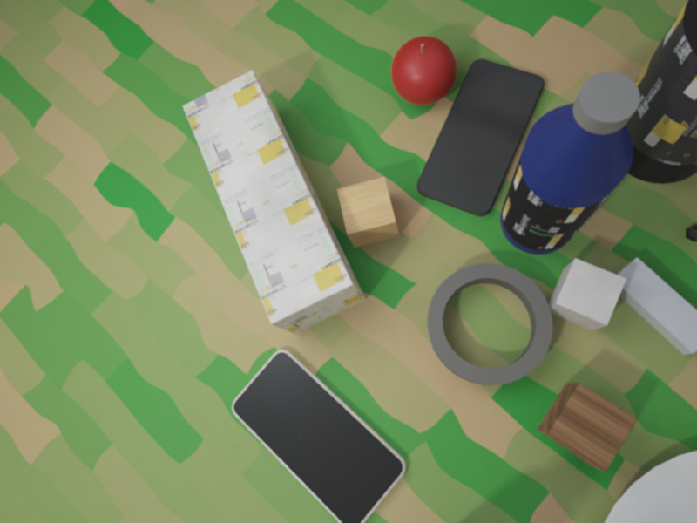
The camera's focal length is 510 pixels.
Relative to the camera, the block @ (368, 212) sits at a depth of 45.0 cm.
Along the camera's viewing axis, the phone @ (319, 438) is 44.6 cm out.
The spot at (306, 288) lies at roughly 41.3 cm from the camera.
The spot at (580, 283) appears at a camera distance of 40.9 cm.
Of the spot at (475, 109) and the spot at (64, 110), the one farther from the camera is the spot at (64, 110).
